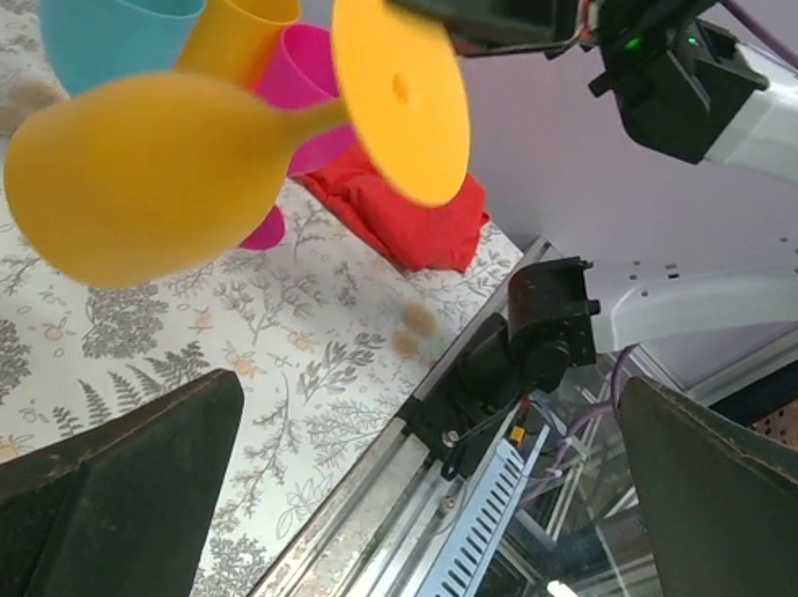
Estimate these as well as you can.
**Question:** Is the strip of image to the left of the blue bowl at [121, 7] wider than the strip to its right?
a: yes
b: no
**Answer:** b

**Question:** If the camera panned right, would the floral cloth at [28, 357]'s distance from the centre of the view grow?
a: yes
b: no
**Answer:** a

